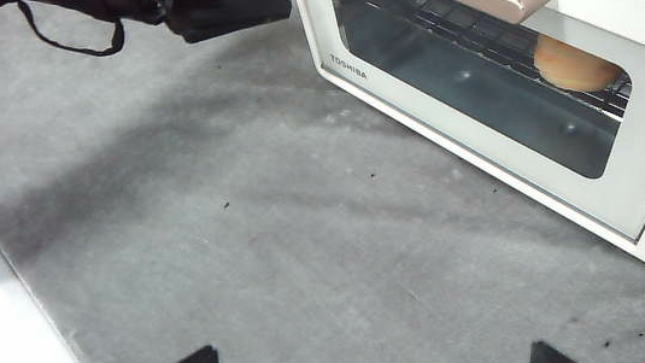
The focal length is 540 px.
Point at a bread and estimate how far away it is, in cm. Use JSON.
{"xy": [566, 66], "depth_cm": 32.4}
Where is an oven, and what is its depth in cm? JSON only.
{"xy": [587, 88], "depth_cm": 32.1}
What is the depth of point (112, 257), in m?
0.43
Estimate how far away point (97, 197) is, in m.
0.47
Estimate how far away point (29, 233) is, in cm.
45.7
